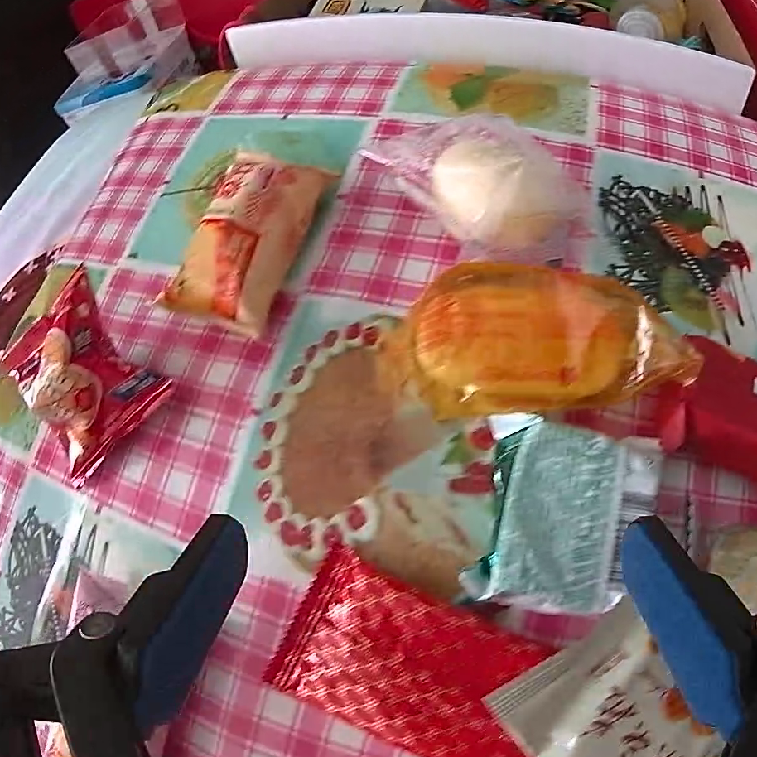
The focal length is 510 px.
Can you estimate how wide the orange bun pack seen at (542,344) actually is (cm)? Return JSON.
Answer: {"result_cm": 5.0}
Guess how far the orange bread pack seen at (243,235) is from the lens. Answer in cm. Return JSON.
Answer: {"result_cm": 20.4}
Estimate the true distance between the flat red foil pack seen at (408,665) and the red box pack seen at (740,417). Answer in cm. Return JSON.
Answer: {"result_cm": 14.4}
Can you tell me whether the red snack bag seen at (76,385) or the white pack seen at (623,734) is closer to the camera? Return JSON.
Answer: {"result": "white pack"}
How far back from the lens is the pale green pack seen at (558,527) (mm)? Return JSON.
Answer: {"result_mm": 153}
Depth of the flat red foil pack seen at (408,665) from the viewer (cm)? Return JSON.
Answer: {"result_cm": 15.1}
